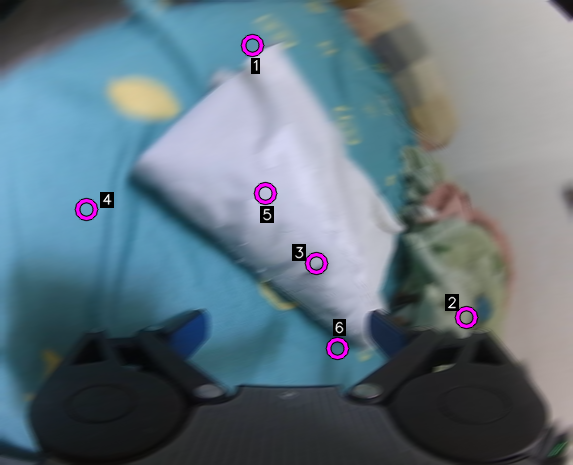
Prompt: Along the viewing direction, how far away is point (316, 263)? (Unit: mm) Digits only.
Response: 190

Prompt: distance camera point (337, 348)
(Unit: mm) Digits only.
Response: 305

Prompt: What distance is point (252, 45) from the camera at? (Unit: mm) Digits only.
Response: 283

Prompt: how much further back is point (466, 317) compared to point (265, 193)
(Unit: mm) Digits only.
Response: 251

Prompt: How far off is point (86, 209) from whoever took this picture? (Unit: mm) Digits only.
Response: 127

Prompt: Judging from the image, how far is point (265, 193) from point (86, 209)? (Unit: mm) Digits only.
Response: 115

